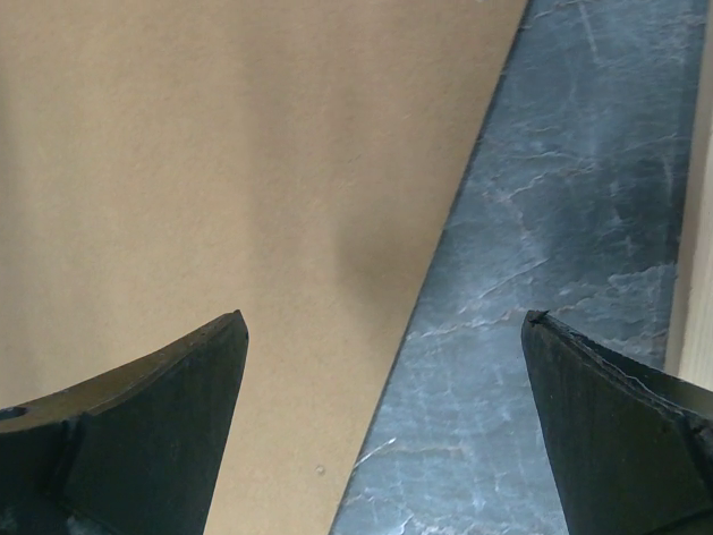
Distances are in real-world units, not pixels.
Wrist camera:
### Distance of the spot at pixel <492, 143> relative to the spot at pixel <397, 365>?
Roughly 91 mm.

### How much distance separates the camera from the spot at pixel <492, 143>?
157 mm, roughly.

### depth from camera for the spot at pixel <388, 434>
Approximately 202 mm.

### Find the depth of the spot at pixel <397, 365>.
192 mm, roughly.

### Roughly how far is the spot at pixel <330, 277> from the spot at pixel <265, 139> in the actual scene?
The distance is about 59 mm.

